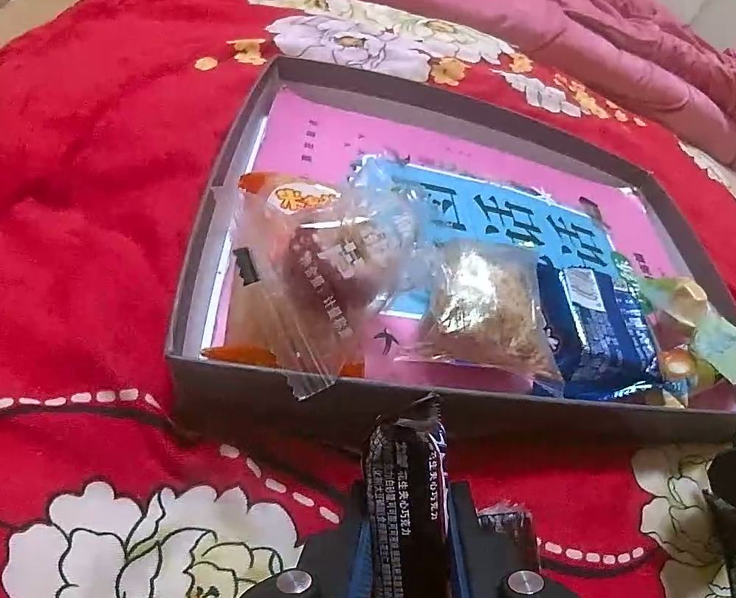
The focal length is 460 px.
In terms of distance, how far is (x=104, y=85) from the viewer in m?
0.235

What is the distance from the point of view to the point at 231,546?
0.105 meters

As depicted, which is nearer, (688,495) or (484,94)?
(688,495)

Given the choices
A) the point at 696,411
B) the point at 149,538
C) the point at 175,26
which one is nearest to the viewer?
the point at 149,538

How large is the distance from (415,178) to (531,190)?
0.086m

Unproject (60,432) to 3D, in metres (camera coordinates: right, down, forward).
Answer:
(-0.089, 0.033, 0.105)

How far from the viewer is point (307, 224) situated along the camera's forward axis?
11.9cm

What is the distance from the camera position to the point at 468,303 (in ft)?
0.502

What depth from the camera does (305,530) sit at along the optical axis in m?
0.116

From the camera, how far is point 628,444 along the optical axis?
0.536ft

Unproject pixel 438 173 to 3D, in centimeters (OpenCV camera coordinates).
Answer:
(4.0, -7.5, 26.0)

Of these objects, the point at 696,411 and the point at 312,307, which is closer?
the point at 312,307

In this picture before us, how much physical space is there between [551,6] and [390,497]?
774 mm

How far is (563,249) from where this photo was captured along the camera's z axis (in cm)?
24.5

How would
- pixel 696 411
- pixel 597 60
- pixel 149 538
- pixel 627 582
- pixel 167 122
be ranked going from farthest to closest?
pixel 597 60 > pixel 167 122 > pixel 696 411 > pixel 627 582 > pixel 149 538

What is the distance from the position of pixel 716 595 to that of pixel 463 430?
0.479 feet

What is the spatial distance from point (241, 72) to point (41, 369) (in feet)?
0.816

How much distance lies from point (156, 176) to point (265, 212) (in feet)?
0.246

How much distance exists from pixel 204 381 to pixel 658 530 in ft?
0.590

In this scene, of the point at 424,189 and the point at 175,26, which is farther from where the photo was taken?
the point at 175,26

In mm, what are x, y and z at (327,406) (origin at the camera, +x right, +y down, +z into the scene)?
(-12, 30, 125)

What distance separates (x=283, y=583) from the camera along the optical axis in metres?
0.072

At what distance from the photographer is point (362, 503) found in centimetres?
9.8
